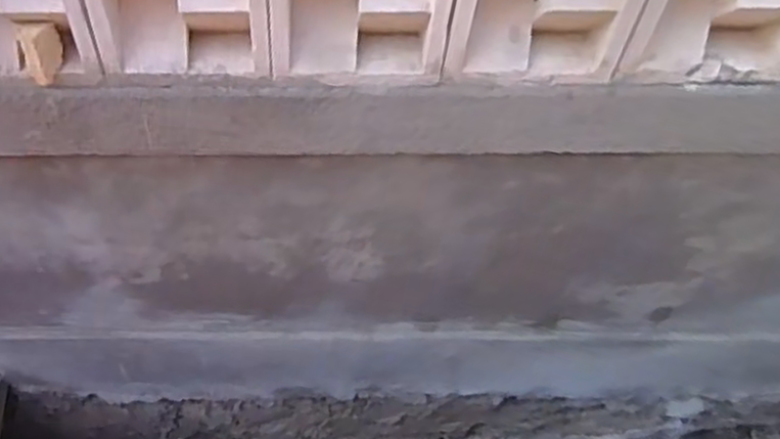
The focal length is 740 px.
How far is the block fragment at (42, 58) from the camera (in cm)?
86.7
